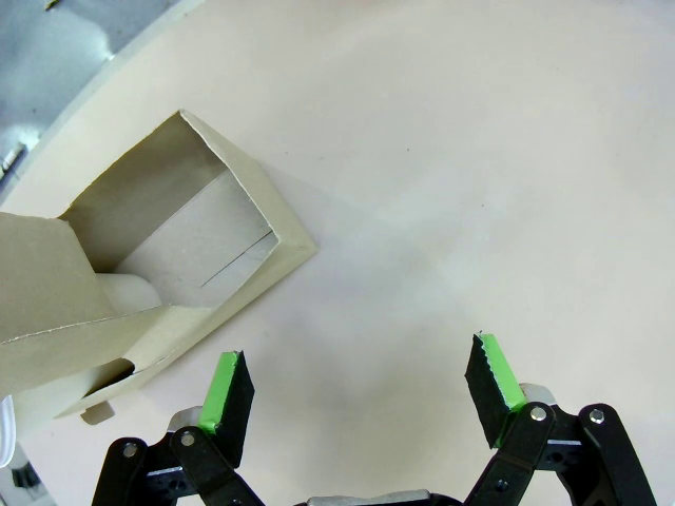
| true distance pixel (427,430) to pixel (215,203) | 210 millimetres |
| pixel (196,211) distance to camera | 258 millimetres |
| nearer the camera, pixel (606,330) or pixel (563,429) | pixel (563,429) |
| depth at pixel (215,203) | 256 millimetres |
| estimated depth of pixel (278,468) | 239 millimetres |
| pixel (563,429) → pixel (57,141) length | 419 millimetres |
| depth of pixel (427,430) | 227 millimetres |
